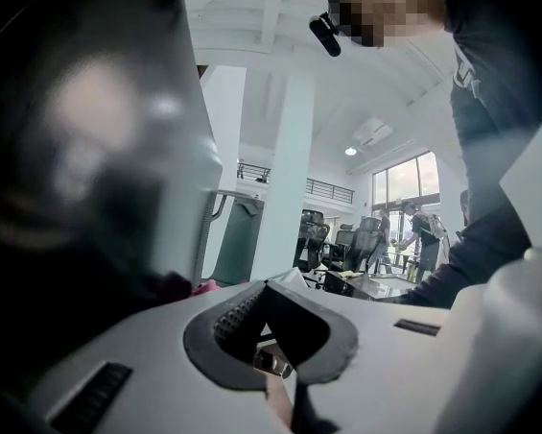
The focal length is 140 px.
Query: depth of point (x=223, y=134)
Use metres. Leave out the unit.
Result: 2.056
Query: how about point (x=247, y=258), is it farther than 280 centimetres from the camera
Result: no
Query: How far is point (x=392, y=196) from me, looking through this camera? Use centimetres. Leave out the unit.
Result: 507.8
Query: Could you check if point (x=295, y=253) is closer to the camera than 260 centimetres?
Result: yes
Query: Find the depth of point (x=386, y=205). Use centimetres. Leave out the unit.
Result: 539.1
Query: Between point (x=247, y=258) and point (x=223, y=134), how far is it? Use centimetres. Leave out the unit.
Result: 196.2
